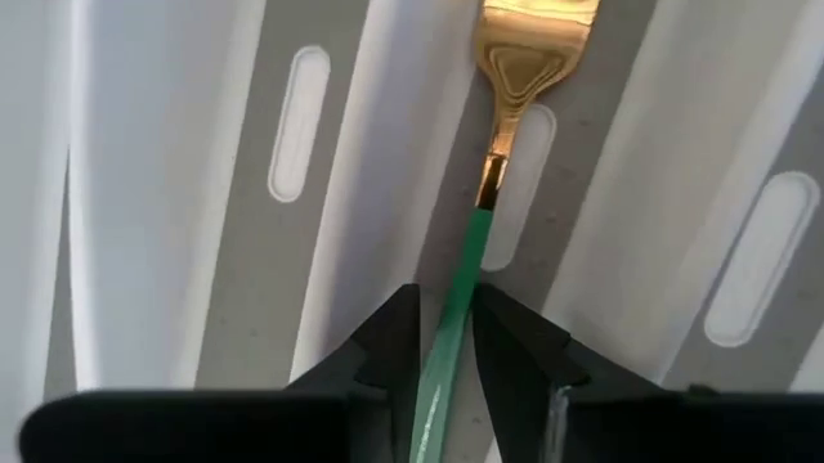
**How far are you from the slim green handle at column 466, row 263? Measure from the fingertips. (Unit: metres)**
0.015 m

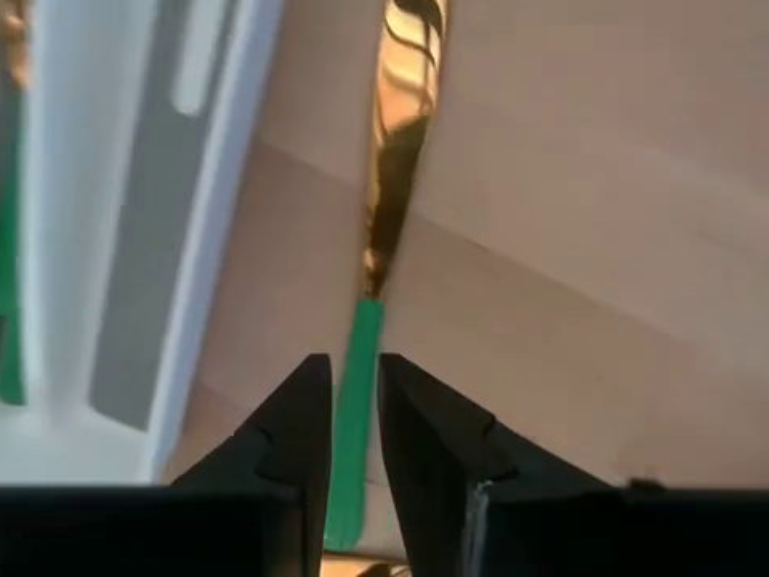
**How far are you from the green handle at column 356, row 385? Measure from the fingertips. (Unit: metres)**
0.082 m

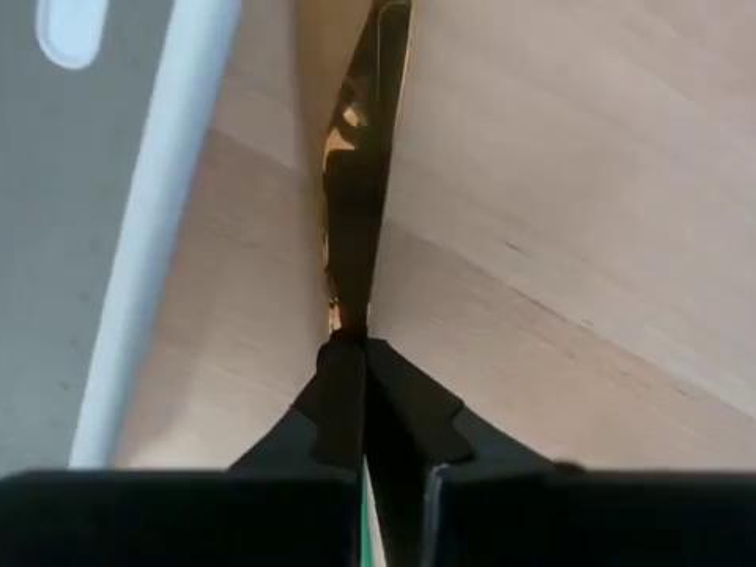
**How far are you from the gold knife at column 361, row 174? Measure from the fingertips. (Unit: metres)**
0.041 m

